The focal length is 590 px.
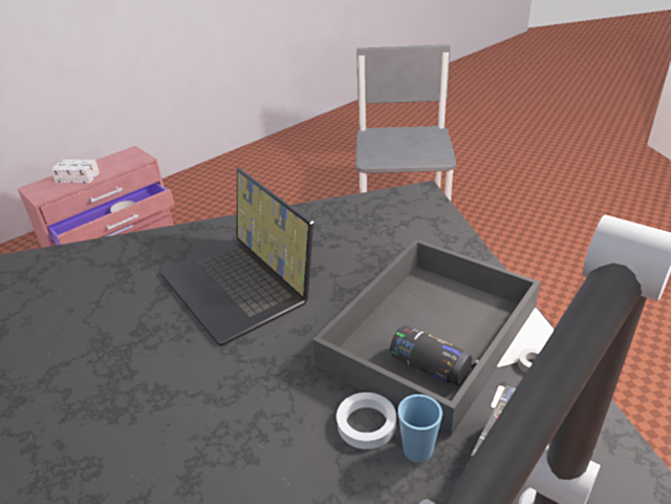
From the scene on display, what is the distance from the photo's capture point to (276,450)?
102.1 centimetres

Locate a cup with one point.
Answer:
[421,417]

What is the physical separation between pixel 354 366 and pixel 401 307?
25.3 centimetres

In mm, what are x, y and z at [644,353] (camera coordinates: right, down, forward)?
(1166, 382, 2213)

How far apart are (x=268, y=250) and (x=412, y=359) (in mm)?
470

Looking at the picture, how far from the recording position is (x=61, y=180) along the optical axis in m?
2.521

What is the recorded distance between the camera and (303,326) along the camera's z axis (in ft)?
4.182

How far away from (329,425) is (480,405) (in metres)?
0.280

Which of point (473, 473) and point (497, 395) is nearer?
point (473, 473)

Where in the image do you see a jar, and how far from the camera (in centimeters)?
(431, 355), 109.7 centimeters

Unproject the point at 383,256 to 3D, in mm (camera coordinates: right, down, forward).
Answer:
(119, 12, 1465)

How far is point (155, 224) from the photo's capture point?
9.162ft

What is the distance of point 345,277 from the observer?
1.404 meters

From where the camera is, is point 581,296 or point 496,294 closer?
point 581,296

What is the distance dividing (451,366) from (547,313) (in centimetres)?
149.4

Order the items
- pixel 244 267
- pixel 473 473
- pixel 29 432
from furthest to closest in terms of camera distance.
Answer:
pixel 244 267 > pixel 29 432 > pixel 473 473

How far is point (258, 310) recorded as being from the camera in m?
1.305

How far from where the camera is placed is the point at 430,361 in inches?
43.17

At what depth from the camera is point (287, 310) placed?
1.304m

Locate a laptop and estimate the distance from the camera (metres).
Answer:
(249, 267), 1.436 metres
